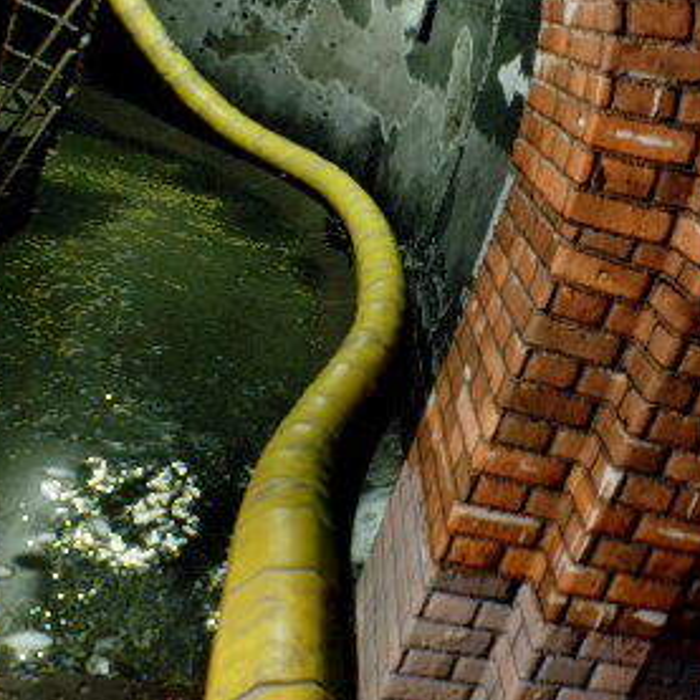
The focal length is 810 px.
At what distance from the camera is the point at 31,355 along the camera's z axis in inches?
236

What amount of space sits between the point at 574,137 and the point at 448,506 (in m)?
1.05

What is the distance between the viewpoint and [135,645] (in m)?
3.91

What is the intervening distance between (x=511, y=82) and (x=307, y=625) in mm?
4240

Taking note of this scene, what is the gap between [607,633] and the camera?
7.15 ft

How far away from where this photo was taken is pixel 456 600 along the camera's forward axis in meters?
2.32

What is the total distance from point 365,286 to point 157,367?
1703 millimetres

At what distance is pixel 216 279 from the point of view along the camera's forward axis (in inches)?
317

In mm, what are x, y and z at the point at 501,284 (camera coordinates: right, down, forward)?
(448, -193, 2316)

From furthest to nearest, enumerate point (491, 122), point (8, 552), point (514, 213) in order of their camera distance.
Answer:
point (491, 122) → point (8, 552) → point (514, 213)

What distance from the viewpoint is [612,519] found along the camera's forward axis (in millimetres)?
2030

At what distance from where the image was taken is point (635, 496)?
78.9 inches

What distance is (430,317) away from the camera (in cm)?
642

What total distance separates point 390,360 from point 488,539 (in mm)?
3619

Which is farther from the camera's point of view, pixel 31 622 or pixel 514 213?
pixel 31 622

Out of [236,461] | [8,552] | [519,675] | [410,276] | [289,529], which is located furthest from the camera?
[410,276]

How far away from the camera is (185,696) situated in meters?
2.95

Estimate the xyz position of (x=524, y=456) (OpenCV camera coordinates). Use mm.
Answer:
(469, 274, 2133)

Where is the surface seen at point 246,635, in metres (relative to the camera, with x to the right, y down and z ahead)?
(-0.27, 0.85, 2.74)

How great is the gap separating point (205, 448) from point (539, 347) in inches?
142

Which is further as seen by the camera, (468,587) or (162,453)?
(162,453)

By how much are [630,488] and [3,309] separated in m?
5.43
